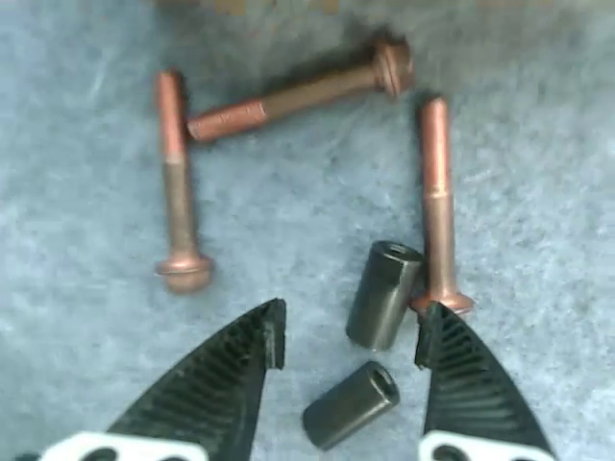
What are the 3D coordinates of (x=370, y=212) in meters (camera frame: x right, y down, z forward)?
(0.018, -0.006, 0.150)

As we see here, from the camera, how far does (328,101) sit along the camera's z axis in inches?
5.38

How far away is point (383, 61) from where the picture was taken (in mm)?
125

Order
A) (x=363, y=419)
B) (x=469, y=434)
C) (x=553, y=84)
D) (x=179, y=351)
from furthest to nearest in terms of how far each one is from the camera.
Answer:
(x=179, y=351) > (x=363, y=419) > (x=553, y=84) > (x=469, y=434)

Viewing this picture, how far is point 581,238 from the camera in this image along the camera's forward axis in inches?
5.61

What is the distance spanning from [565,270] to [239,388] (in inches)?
4.56

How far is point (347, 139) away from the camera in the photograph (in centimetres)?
14.5

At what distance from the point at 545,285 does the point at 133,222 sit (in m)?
0.15

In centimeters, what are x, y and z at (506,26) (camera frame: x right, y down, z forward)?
(5.6, -6.1, 13.0)

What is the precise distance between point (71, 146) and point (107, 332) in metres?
0.07

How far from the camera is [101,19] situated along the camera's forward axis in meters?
0.15

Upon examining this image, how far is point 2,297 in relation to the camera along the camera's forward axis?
17.9 cm

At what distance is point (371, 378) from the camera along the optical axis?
152 mm

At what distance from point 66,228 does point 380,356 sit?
0.13 m

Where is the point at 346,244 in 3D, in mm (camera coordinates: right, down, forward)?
(10, 5, 154)

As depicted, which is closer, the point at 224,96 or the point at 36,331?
the point at 224,96

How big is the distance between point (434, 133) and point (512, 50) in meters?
0.03

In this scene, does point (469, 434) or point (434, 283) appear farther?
point (434, 283)

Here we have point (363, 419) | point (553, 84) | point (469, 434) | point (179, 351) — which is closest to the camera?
point (469, 434)

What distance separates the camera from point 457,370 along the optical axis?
0.10 m

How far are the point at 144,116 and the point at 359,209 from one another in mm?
82

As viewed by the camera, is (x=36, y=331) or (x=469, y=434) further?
(x=36, y=331)

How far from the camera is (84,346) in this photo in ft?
0.59
